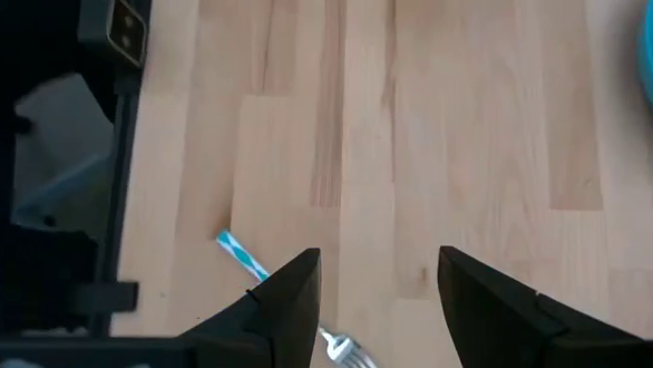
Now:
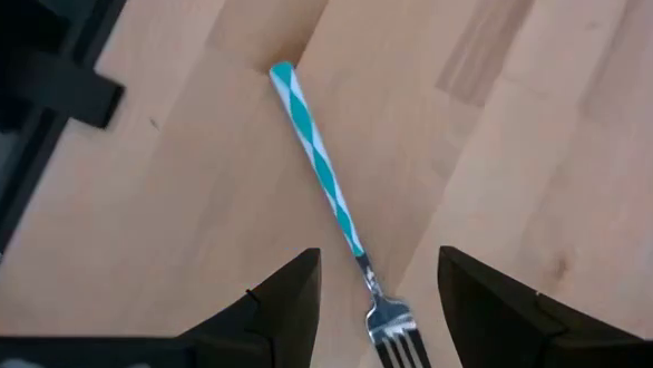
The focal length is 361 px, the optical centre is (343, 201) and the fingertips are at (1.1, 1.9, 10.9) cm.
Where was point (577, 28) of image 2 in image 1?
[371, 140]
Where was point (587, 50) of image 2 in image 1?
[381, 150]
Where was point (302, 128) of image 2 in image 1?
[246, 262]
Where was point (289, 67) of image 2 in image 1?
[226, 232]
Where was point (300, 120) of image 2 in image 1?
[243, 259]
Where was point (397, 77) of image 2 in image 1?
[287, 210]
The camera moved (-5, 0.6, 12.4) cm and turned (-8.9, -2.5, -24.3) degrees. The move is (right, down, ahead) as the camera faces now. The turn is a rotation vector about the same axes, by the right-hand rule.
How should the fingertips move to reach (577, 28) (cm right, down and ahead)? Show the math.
Same point in image 1: (371, 140)
Lens distortion: small
With the camera's turn undone = (371, 140) rotated by (8.9, 2.5, 24.3) degrees = (423, 103)
Disparity in x = 423 - 577 = -154 px
Pixels from centre = 423 - 343 = 80 px
Depth = (focal length * move right - pixels from centre * move ahead) / disparity = (361 * (-5) - 80 * 12.4) / (-154) = (-1805 - 992) / (-154) = -2797 / (-154) = 18.2 cm
Right of the camera ≈ 12.0 cm
Down from the camera ≈ -8.8 cm
Offset = (right, down, depth) - fingertips = (12.0, -8.8, 18.2) - (1.1, 1.9, 10.9) = (10.9, -10.7, 7.3) cm
Between the fingers? no
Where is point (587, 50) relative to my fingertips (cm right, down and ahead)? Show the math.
Same point in image 1: (381, 150)
Lens distortion: small
With the camera's turn undone = (381, 150) rotated by (8.9, 2.5, 24.3) degrees = (428, 117)
Disparity in x = 428 - 587 = -159 px
Pixels from centre = 428 - 343 = 85 px
Depth = (focal length * move right - pixels from centre * move ahead) / disparity = (361 * (-5) - 85 * 12.4) / (-159) = (-1805 - 1054) / (-159) = -2859 / (-159) = 18.0 cm
Right of the camera ≈ 12.4 cm
Down from the camera ≈ -7.5 cm
Offset = (right, down, depth) - fingertips = (12.4, -7.5, 18.0) - (1.1, 1.9, 10.9) = (11.3, -9.4, 7.1) cm
Between the fingers? no
